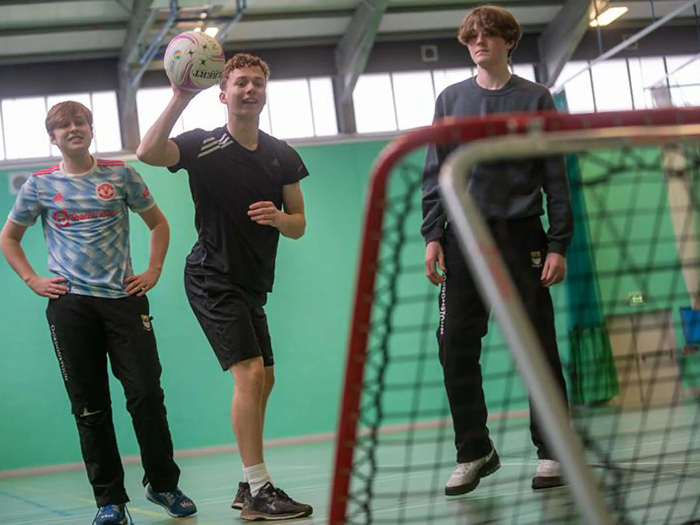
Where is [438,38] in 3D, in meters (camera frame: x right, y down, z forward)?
(1.08, -2.71, 11.90)

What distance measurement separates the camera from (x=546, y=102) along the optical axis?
3520 mm

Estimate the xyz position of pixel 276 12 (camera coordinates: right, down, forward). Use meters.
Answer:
(-0.83, -2.82, 11.10)

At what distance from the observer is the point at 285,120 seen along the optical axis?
11373mm

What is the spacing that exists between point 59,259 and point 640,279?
7.27 feet

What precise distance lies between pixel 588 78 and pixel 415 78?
81.0 inches

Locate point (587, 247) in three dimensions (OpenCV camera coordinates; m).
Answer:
(1.29, -0.08, 5.32)

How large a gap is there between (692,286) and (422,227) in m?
5.57

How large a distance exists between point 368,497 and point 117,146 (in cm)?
944

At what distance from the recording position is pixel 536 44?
1219cm

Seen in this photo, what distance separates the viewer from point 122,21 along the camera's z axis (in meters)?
10.7

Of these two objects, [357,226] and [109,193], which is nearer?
[109,193]

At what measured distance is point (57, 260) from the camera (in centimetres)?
387

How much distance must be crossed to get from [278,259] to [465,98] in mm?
6779

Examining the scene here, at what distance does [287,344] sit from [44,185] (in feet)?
21.3

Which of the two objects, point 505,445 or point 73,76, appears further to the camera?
point 73,76

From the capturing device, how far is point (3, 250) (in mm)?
4081

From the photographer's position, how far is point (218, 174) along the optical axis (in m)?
3.86

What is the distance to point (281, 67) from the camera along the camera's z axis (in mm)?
11522

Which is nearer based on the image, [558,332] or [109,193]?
[109,193]

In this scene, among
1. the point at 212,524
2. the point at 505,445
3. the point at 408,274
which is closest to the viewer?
the point at 212,524

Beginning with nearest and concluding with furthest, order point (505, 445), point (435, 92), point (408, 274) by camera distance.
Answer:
1. point (505, 445)
2. point (408, 274)
3. point (435, 92)

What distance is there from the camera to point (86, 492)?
6.21m
